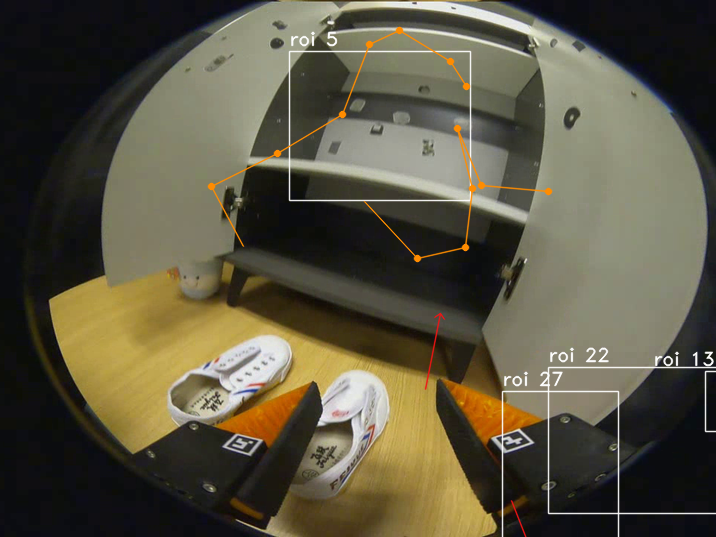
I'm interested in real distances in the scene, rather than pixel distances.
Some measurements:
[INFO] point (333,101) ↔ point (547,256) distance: 69.5 cm
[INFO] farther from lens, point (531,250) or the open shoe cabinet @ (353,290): the open shoe cabinet @ (353,290)
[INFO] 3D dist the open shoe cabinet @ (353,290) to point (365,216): 29.2 cm
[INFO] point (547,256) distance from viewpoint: 19.3 cm
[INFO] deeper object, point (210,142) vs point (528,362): point (210,142)
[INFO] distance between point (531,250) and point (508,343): 12.8 cm
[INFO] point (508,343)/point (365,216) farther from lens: point (365,216)
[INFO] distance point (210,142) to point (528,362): 51.3 cm
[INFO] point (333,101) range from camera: 53.4 cm
